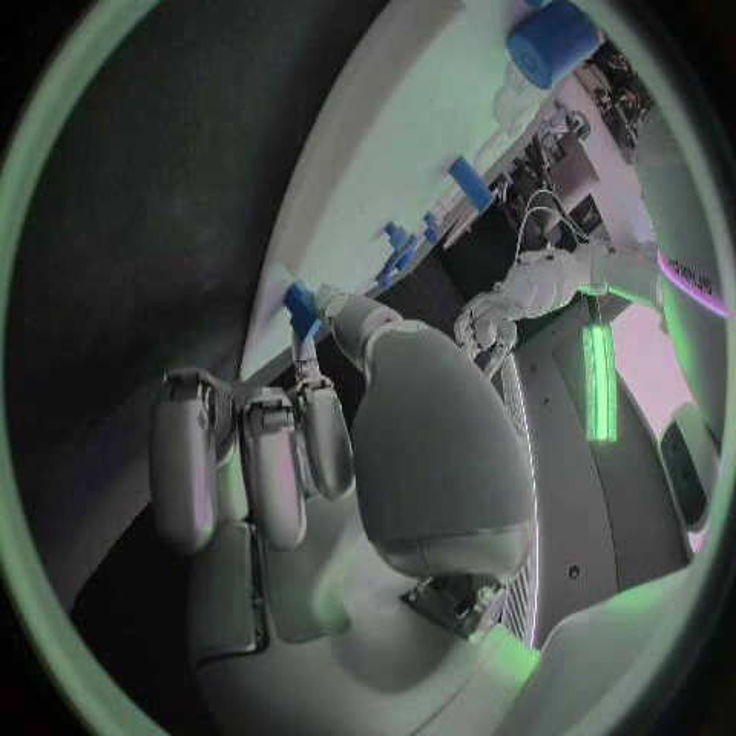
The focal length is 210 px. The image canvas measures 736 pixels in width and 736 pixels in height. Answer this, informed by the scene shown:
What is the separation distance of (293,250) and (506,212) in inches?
106.13

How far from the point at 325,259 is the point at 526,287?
0.36 meters

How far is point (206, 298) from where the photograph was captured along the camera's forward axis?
0.250 feet

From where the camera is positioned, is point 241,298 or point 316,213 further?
point 241,298

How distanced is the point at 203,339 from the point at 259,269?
0.143 ft

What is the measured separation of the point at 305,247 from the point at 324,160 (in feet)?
0.10

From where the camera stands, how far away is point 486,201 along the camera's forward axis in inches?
4.68

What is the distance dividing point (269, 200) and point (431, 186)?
12.2 centimetres

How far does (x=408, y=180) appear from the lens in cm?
9.6

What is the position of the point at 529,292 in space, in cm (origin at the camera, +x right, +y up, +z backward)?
(28.6, 10.5, -27.8)

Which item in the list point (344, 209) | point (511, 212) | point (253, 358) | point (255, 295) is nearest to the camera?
point (344, 209)

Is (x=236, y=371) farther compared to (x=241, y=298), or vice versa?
(x=236, y=371)

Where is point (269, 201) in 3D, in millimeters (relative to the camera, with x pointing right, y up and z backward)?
(-37, 54, -69)

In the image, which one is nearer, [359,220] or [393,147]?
[393,147]

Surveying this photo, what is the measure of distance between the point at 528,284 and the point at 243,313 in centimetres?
40.6

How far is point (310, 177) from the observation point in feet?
0.21

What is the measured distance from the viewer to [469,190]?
120 millimetres

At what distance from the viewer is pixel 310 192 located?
6.6cm

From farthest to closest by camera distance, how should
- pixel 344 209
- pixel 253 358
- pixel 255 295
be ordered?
pixel 253 358, pixel 255 295, pixel 344 209

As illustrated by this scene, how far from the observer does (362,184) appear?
0.234ft

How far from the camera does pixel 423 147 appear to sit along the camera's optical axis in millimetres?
76

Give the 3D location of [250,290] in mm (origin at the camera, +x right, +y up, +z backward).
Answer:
(-61, 34, -101)

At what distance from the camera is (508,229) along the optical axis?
188.1 centimetres
